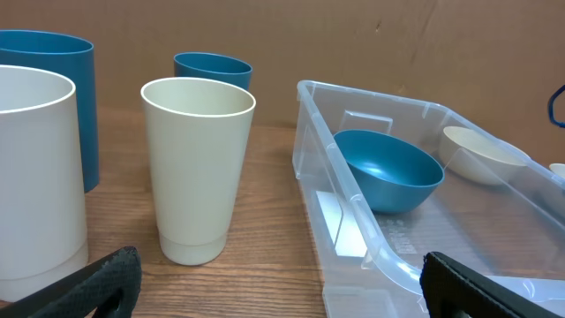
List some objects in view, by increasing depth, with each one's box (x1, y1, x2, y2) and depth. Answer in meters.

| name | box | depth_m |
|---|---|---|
| white plastic cup | [0, 65, 88, 301] | 0.195 |
| white plastic cup | [141, 78, 256, 265] | 0.201 |
| blue plastic cup | [0, 30, 99, 192] | 0.263 |
| clear plastic bin | [292, 81, 565, 318] | 0.350 |
| blue plastic cup | [174, 52, 252, 90] | 0.353 |
| white bowl | [439, 126, 529, 186] | 0.434 |
| blue bowl | [334, 130, 444, 214] | 0.471 |

